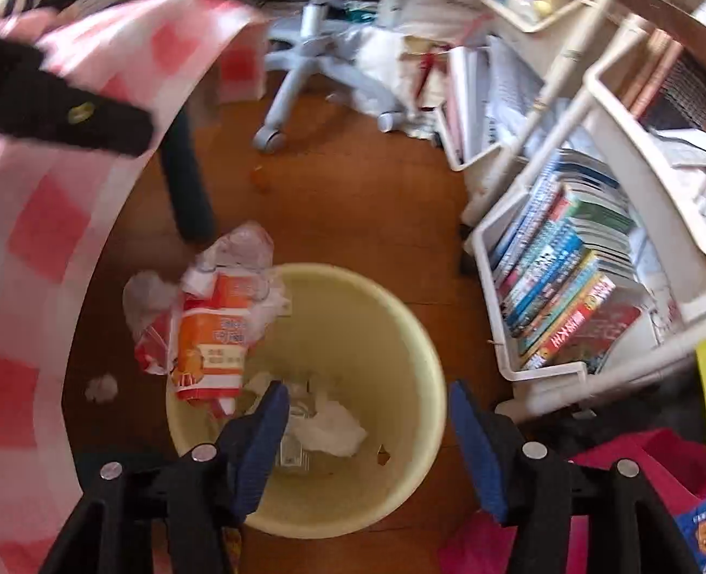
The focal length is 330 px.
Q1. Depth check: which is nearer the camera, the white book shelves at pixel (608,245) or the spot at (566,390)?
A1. The spot at (566,390), by the look of it.

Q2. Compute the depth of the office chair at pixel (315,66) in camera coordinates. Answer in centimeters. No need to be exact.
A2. The depth is 68 cm.

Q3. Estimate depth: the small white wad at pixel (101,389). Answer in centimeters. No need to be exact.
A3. Approximately 39 cm.

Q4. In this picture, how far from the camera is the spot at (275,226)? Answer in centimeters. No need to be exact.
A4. The camera is 59 cm from the spot at (275,226).

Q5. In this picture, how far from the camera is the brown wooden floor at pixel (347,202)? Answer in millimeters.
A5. It's about 646 mm away.

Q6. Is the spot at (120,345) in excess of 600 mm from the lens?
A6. No

